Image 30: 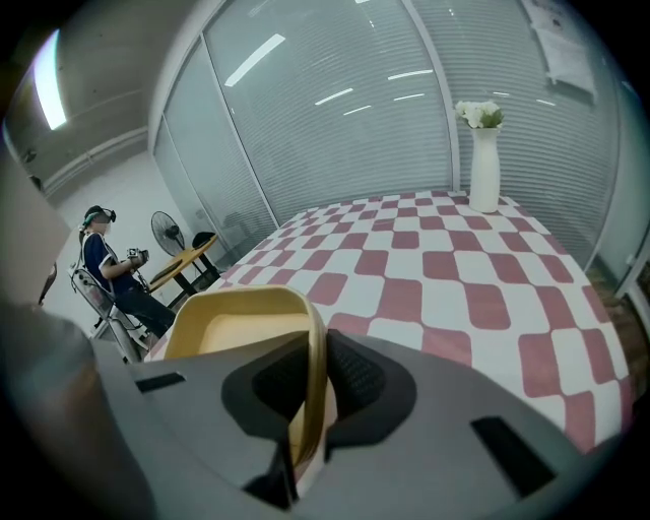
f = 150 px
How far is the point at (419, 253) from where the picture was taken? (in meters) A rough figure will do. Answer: Approx. 0.29 m
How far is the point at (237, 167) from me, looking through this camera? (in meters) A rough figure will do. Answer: Approx. 0.91 m
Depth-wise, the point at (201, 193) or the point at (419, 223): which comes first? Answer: The point at (419, 223)
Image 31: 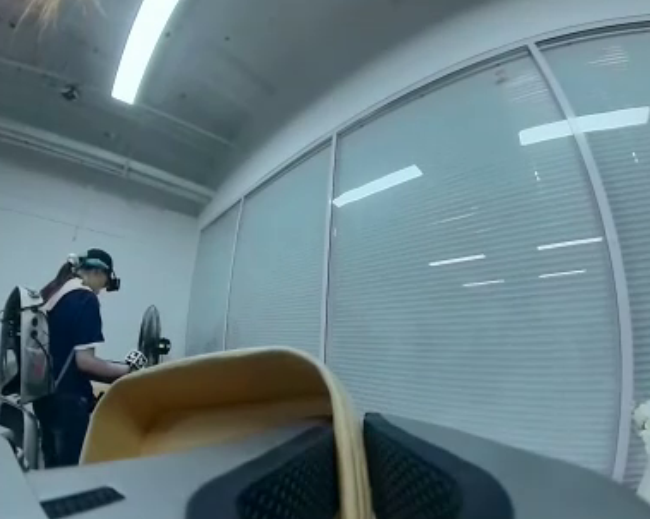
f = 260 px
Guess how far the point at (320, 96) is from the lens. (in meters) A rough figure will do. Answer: Approx. 1.76 m
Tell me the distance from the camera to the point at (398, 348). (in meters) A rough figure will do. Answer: Approx. 0.86 m
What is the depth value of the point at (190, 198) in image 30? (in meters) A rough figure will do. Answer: Approx. 1.47 m
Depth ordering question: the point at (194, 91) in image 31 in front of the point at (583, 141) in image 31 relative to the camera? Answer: No
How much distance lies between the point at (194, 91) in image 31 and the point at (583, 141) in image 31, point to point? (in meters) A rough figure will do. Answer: Approx. 3.21 m
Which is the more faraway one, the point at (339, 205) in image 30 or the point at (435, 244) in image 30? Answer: The point at (339, 205) in image 30
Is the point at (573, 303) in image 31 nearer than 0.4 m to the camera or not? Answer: No
